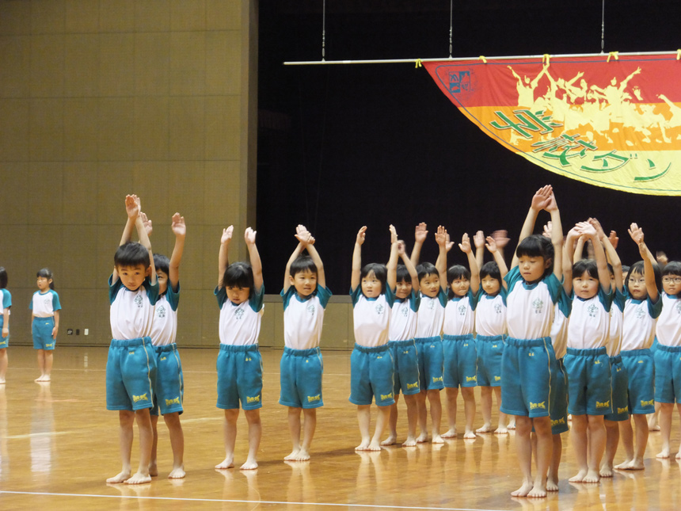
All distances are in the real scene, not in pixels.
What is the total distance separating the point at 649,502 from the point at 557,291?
1.38m

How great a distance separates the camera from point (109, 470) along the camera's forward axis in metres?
11.2

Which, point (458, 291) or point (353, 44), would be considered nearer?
point (458, 291)

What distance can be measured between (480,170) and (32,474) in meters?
21.7

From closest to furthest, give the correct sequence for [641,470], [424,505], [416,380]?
1. [424,505]
2. [641,470]
3. [416,380]

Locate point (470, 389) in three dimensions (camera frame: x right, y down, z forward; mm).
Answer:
(1207, 1240, 14595)

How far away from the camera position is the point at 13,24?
3319 cm

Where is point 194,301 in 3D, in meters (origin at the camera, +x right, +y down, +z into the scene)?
(-2.96, 0.93, 31.90)

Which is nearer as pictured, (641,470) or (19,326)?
(641,470)

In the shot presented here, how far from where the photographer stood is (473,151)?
31805 mm

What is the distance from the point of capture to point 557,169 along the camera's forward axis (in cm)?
2468

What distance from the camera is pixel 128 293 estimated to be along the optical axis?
34.0 feet

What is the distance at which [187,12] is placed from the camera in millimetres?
32166

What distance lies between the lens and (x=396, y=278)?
13783mm

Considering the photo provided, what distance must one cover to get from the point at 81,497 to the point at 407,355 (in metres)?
4.64

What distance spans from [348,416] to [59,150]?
17.7 m

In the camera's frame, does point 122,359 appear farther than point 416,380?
No

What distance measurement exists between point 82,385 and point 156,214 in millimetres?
11755

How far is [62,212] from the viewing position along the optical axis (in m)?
32.6

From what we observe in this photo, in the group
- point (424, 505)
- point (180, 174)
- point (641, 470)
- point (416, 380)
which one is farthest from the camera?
point (180, 174)

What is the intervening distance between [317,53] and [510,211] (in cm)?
556

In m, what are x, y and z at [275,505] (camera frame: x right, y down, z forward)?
(-0.38, 1.47, 9.28)

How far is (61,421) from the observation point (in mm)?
15249
